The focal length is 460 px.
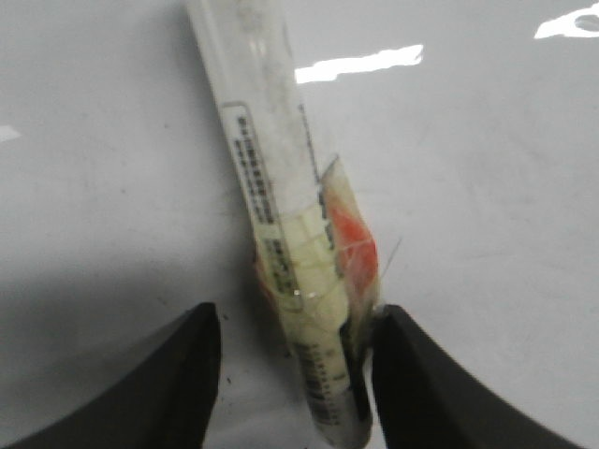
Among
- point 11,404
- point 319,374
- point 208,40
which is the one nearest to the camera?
point 208,40

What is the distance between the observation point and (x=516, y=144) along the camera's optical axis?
112 millimetres

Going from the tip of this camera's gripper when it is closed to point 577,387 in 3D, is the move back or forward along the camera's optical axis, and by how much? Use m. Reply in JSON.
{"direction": "forward", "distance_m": 0.027}

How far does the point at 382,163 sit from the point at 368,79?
0.065ft

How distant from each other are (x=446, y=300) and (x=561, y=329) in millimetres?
38

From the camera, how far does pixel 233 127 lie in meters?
0.08

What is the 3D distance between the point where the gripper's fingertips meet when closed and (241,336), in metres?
0.01

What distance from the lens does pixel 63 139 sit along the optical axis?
0.10 metres

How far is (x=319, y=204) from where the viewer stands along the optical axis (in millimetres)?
84

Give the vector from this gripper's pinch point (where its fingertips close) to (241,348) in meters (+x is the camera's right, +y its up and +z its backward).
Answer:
(-0.015, -0.005, -0.006)

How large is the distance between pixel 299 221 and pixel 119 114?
1.84 inches

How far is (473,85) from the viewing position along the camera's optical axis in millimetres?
106

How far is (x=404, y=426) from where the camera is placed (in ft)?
0.29

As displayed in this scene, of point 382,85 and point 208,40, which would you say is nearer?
point 208,40

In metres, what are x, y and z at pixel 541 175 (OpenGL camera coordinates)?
(0.060, 0.008, -0.116)

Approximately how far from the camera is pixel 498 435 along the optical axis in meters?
0.07

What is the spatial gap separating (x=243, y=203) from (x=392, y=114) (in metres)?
0.04

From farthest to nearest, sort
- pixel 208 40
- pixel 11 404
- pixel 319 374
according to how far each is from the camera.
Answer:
pixel 11 404
pixel 319 374
pixel 208 40

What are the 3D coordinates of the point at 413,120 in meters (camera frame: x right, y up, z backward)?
(0.026, 0.020, -0.106)

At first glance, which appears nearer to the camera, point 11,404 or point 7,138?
point 7,138

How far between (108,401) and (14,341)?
59 mm

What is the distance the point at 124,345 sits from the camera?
4.61 inches

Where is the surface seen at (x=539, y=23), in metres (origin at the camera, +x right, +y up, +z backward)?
(0.053, 0.040, -0.103)

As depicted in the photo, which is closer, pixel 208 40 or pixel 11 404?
pixel 208 40

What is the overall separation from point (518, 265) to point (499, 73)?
51 millimetres

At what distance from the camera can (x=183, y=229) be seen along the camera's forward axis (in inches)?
4.27

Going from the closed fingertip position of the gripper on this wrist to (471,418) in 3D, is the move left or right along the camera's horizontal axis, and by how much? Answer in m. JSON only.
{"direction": "right", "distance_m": 0.026}
